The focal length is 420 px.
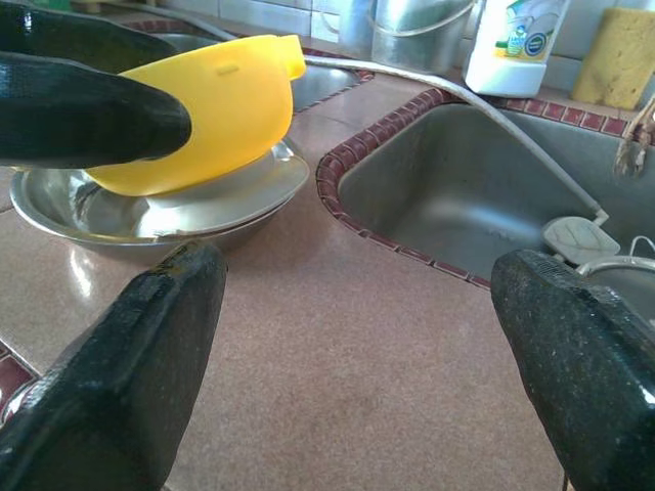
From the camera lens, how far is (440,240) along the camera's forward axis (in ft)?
1.616

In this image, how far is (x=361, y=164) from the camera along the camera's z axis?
33.1 centimetres

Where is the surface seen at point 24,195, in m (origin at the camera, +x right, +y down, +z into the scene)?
(-0.142, -0.020, 0.191)

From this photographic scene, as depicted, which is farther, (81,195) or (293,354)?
(81,195)

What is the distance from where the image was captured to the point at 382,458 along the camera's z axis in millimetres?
132

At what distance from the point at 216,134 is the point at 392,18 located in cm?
37.5

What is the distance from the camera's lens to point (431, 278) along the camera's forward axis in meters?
0.203

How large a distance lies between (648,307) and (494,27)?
0.312 metres

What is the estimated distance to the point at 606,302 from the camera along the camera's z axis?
70mm

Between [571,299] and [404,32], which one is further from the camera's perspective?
[404,32]

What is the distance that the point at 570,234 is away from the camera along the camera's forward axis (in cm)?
45.6

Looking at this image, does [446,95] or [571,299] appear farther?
[446,95]

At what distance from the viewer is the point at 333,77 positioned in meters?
0.539

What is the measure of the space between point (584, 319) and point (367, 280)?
13.2 centimetres

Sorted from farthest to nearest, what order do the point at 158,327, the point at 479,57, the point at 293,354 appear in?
the point at 479,57 > the point at 293,354 > the point at 158,327

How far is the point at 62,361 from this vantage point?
0.188ft

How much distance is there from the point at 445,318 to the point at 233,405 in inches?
3.79

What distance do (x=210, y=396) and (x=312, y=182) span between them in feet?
0.526

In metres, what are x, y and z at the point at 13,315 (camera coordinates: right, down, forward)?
(-0.130, 0.032, 0.169)

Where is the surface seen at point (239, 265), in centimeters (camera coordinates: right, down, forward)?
(-4.4, 1.3, 20.2)

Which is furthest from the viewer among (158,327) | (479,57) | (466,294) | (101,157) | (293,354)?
(479,57)

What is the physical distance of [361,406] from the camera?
0.478ft

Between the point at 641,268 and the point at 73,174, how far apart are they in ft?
1.528
